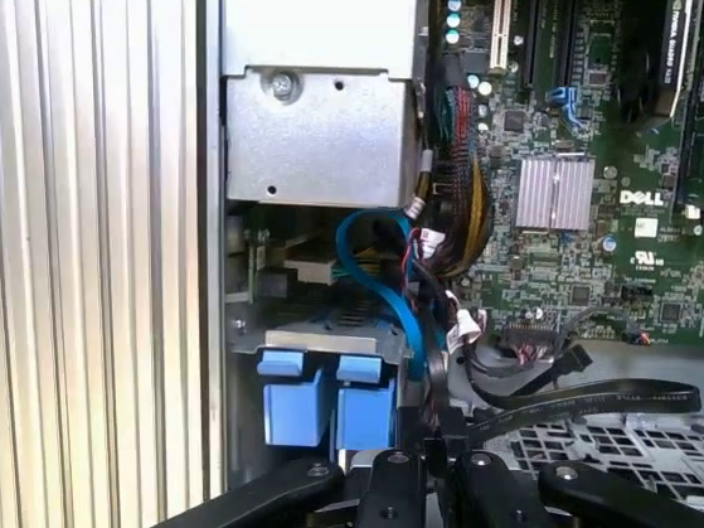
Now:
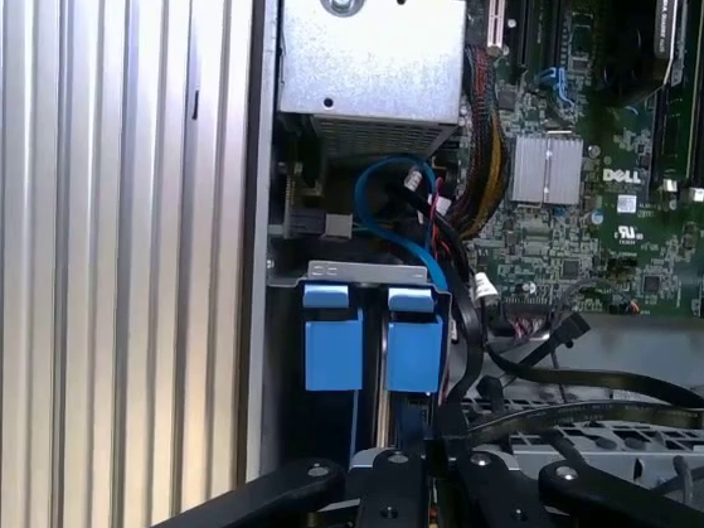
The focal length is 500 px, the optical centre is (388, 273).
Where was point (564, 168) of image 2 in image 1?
[574, 192]
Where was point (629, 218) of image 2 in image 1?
[648, 243]
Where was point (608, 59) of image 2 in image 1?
[622, 78]
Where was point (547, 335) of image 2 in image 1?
[552, 360]
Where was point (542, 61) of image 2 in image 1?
[554, 77]
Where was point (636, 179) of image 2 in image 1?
[658, 201]
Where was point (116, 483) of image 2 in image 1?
[157, 469]
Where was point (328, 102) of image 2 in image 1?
[271, 190]
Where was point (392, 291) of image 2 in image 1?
[343, 360]
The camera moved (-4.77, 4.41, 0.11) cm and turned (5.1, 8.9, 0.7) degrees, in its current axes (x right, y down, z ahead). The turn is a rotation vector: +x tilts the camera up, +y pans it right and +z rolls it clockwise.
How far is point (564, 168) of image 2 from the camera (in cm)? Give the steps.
Match in image 1: (574, 192)
Lens distortion: small
With the camera's turn undone = (574, 192) rotated by (-5.1, -8.9, -0.7) degrees = (488, 238)
Parallax in x = 488 - 564 = -76 px
Pixels from centre = 488 - 388 = 100 px
Depth = (focal length * move right - pixels from centre * move ahead) / parallax = (500 * (-4.77) - 100 * 0.11) / (-76) = (-2385 - 11) / (-76) = -2396 / (-76) = 31.5 cm
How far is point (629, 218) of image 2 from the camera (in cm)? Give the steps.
Match in image 1: (648, 243)
Lens distortion: small
With the camera's turn undone = (648, 243) rotated by (-5.1, -8.9, -0.7) degrees = (556, 286)
Parallax in x = 556 - 629 = -73 px
Pixels from centre = 556 - 388 = 168 px
Depth = (focal length * move right - pixels from centre * move ahead) / parallax = (500 * (-4.77) - 168 * 0.11) / (-73) = (-2385 - 18.48) / (-73) = -2403.48 / (-73) = 32.9 cm
